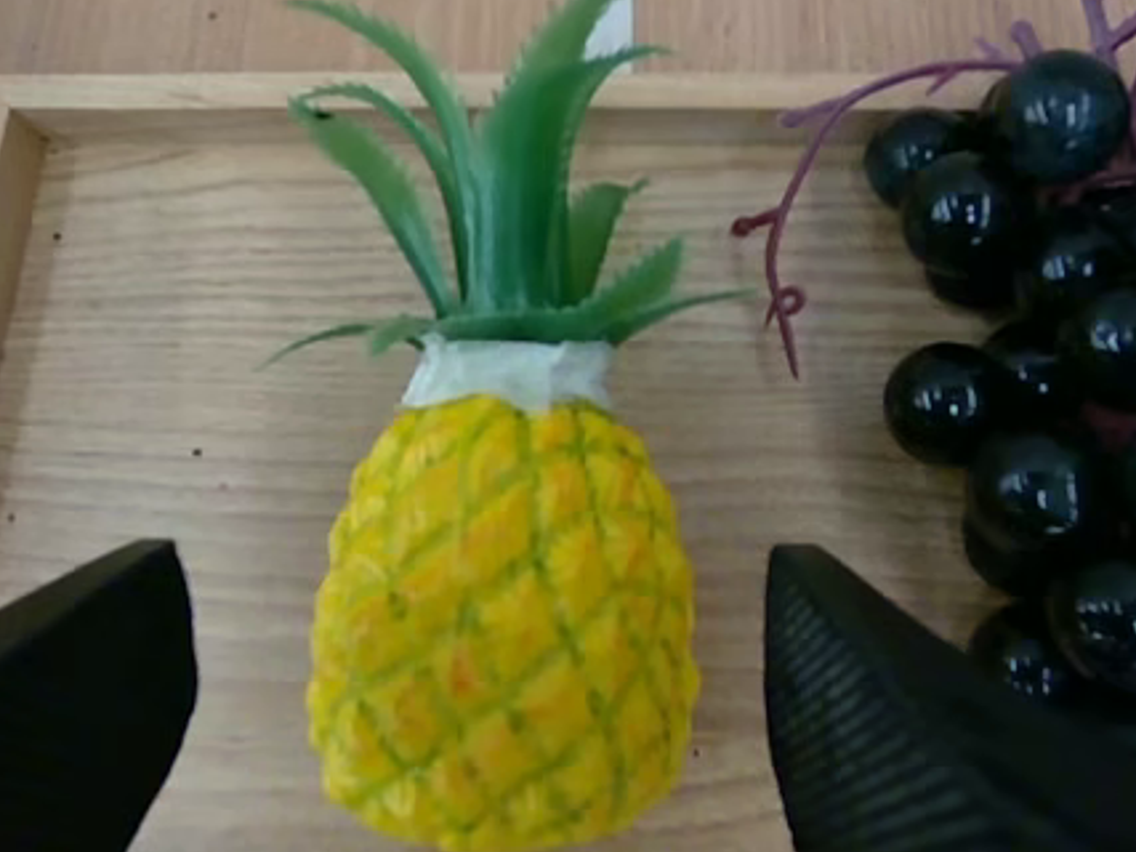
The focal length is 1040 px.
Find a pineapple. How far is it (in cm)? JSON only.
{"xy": [506, 672], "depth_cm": 13.2}
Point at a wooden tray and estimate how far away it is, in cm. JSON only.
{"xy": [144, 232], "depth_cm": 21.8}
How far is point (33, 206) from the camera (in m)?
0.22
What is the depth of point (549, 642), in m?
0.13
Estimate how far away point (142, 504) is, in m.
0.20
